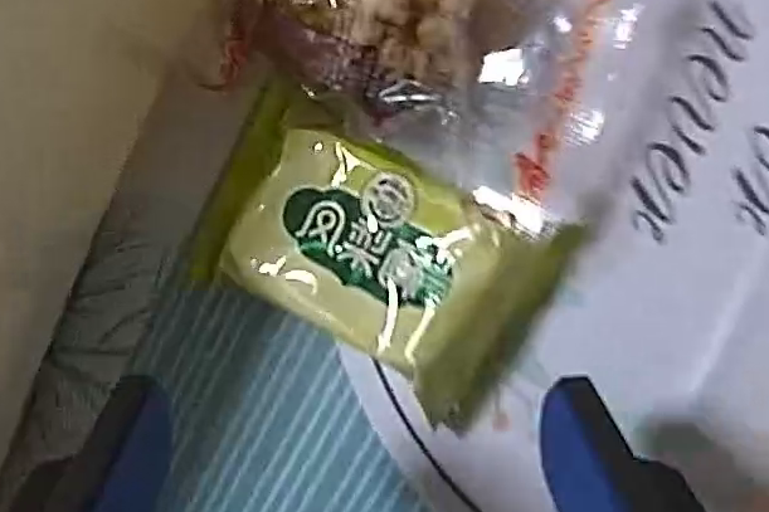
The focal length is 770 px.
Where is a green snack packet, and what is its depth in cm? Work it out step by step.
Pixel: (340, 229)
Opposite edges: (219, 189), (522, 338)
Size in the image = sqrt((522 - 219)^2 + (338 - 189)^2) = 338 px
True size ≈ 7.4 cm
Distance = focal length * true size / size in the image = 770 * 7.4 / 338 = 16.9 cm
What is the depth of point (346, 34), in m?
0.151
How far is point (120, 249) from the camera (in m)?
0.196
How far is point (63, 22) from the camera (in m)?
0.154
